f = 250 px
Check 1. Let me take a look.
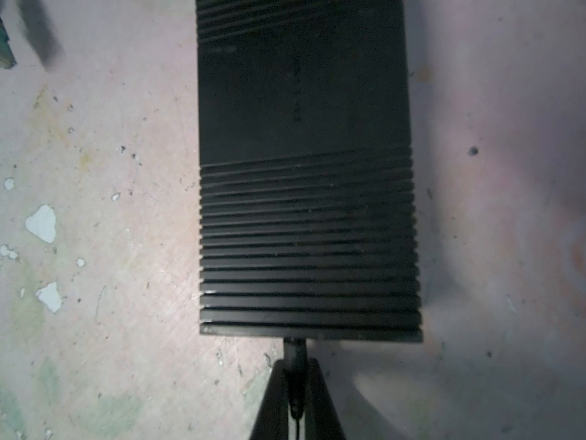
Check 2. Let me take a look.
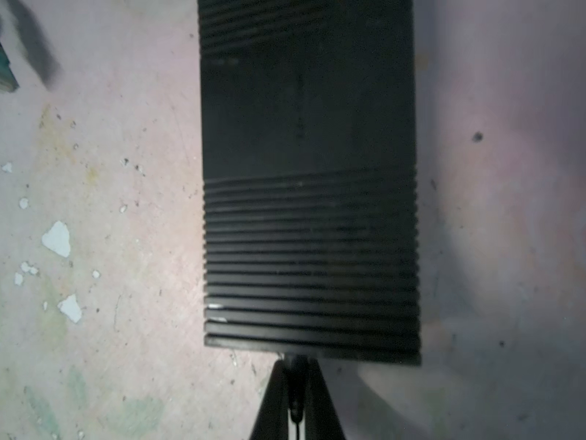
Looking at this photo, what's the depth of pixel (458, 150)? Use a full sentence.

From the viewpoint of this photo, pixel (458, 150) is 3.4 inches away.

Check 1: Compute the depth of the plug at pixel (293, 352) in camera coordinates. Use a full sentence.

The plug at pixel (293, 352) sits 3.3 inches from the camera.

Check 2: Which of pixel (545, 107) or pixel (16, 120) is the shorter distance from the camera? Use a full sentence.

In the depth comparison of pixel (545, 107) and pixel (16, 120), the closer one is pixel (545, 107).

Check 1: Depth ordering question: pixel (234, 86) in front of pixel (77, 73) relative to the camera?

Yes.

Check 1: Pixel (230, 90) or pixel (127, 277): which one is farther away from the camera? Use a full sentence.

For pixel (230, 90) versus pixel (127, 277), the deeper object is pixel (127, 277).

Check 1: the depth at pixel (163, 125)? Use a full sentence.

The photo places pixel (163, 125) at a depth of 4.6 inches.

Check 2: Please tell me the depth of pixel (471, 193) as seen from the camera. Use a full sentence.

Seen from the camera, pixel (471, 193) lies at a depth of 3.4 inches.

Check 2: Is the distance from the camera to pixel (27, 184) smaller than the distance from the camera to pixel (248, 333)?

No.

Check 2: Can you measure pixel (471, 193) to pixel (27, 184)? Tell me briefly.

Straight-line distance, pixel (471, 193) to pixel (27, 184): 8.5 inches.

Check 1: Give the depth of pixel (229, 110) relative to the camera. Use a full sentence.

The distance between the lens and pixel (229, 110) is 3.4 inches.

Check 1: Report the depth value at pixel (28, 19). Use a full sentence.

The range from the camera to pixel (28, 19) is 5.4 inches.

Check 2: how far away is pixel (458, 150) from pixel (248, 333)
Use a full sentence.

The distance from pixel (248, 333) to pixel (458, 150) is 3.6 inches.

